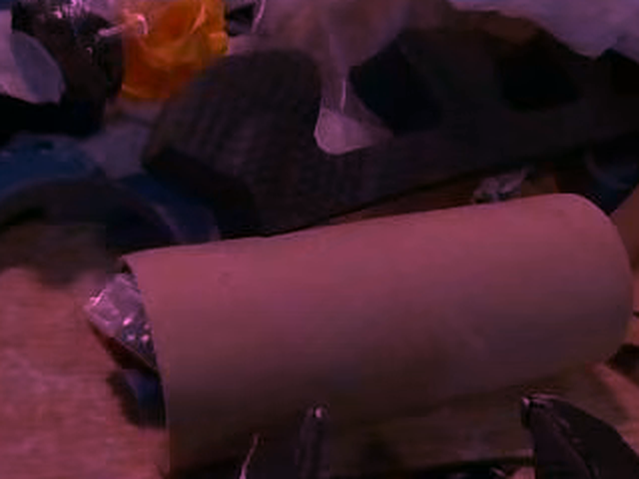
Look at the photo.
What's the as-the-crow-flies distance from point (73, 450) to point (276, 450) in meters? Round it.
0.14 meters
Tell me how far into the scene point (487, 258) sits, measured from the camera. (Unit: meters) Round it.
0.22 meters
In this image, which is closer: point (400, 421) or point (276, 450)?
Point (276, 450)
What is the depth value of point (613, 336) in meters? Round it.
0.23 meters
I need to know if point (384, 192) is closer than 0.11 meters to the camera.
No
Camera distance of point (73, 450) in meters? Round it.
0.22 meters
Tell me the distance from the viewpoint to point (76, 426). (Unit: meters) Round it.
0.22 meters
